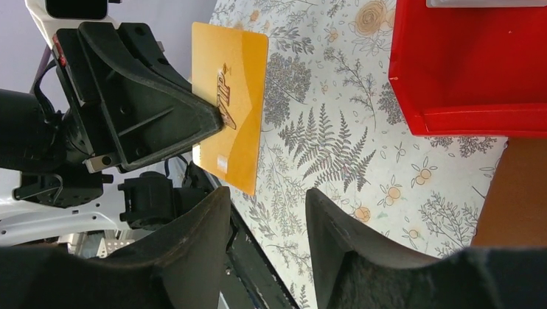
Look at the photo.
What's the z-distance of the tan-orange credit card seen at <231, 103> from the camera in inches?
6.5

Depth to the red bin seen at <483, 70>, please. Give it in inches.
10.7

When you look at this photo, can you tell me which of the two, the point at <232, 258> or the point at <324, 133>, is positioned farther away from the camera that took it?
point at <232, 258>

